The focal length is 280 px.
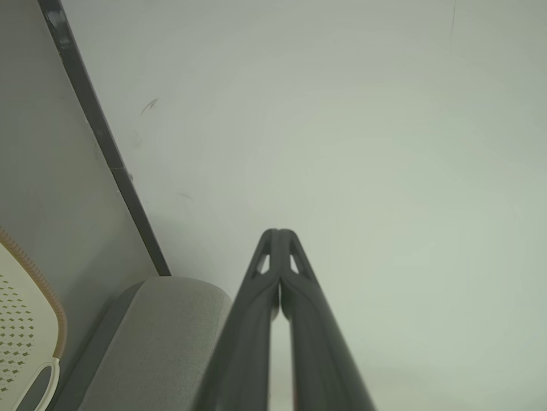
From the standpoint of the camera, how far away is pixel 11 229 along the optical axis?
1.799 feet

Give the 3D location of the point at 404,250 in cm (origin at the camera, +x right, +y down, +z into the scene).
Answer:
(45.4, 15.6, 94.3)

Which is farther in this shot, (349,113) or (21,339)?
(349,113)

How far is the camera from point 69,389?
1.808 ft

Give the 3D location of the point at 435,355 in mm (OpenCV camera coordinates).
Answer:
(746, 692, 1212)

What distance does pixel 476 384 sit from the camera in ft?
4.26

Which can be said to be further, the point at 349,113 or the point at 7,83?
the point at 349,113

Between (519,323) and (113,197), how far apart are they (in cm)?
162.5

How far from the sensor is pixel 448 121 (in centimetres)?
72.9

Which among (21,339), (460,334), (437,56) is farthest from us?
(460,334)

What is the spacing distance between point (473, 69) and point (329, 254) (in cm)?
66.4

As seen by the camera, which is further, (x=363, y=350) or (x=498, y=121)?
(x=363, y=350)

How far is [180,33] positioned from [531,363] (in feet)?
6.33

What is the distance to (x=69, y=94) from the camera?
2.356ft

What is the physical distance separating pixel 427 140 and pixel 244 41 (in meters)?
0.54

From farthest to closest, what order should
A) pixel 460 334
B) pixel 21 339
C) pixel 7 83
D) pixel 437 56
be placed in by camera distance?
1. pixel 460 334
2. pixel 437 56
3. pixel 7 83
4. pixel 21 339

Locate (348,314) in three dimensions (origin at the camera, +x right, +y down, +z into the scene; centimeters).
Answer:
(30.7, 44.5, 111.1)

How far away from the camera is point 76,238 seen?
72.1 centimetres

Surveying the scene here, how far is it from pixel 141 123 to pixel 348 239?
723 mm

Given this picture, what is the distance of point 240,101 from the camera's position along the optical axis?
0.75 m

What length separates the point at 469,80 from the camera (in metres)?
0.68

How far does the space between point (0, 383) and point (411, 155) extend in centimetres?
97.2

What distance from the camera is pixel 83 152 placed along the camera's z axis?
762 millimetres
